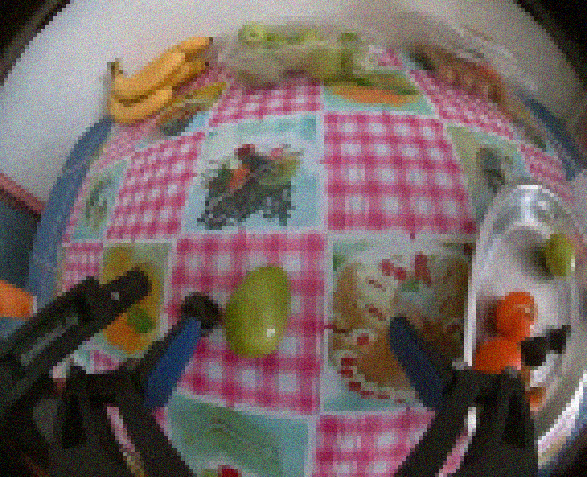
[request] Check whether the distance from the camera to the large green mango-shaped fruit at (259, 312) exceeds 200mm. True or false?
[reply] False
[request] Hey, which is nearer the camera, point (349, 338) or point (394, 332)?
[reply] Point (394, 332)
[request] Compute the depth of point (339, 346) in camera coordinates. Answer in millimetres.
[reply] 132mm
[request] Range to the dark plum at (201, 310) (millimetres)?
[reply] 132mm
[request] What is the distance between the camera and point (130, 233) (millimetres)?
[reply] 191mm
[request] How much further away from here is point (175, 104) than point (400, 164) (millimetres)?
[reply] 95mm
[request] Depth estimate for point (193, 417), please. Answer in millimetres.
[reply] 129mm
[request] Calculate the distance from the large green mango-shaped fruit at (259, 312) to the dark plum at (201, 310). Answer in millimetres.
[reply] 44mm
